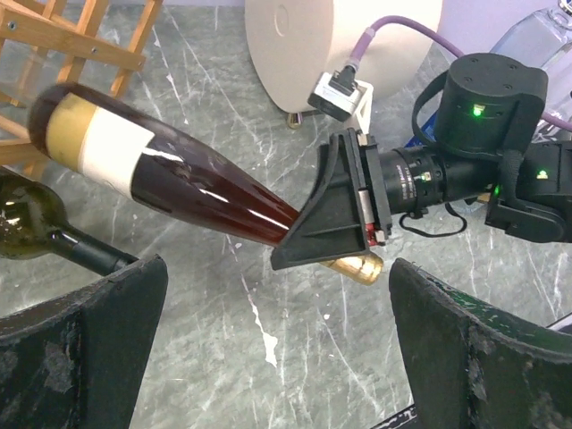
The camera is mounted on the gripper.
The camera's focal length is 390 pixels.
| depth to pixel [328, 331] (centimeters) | 47 |
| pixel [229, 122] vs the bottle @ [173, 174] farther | pixel [229, 122] |
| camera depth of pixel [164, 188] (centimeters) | 32 |
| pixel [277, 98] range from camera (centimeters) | 58 |
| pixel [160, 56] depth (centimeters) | 60 |
